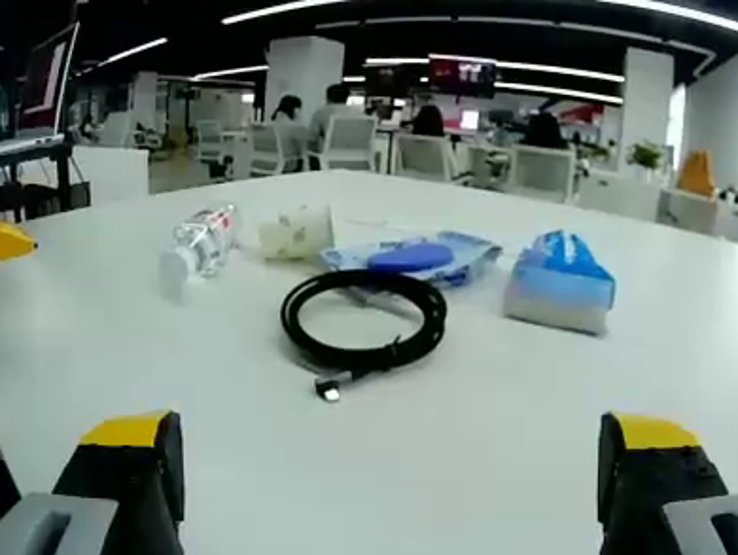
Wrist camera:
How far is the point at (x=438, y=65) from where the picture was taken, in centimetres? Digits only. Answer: 461.7
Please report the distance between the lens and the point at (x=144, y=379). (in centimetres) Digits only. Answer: 23.4
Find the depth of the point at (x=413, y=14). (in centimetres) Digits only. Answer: 415.9
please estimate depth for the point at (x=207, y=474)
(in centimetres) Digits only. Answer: 17.4
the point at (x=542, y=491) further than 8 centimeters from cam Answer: Yes.
